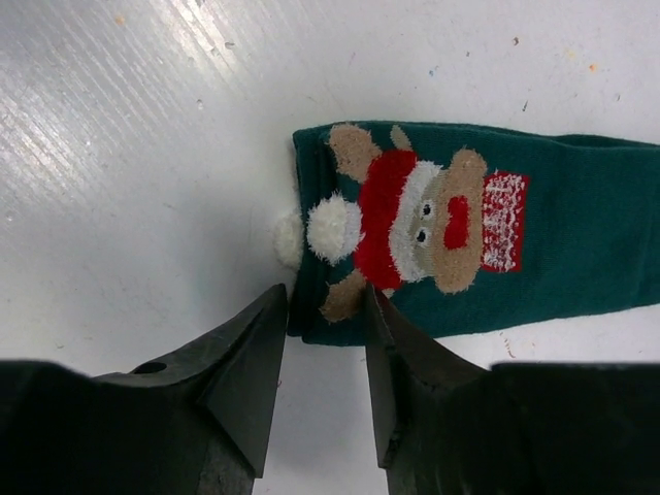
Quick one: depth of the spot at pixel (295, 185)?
14.5 cm
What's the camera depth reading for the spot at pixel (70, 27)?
11.3 cm
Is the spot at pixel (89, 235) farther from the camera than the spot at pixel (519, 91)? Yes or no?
no
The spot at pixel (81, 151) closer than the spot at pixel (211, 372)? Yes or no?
no
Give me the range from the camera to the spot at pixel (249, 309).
11.6 cm
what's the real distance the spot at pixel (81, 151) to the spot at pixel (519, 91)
16.3 cm
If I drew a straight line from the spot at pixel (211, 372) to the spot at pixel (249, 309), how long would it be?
4.4 cm
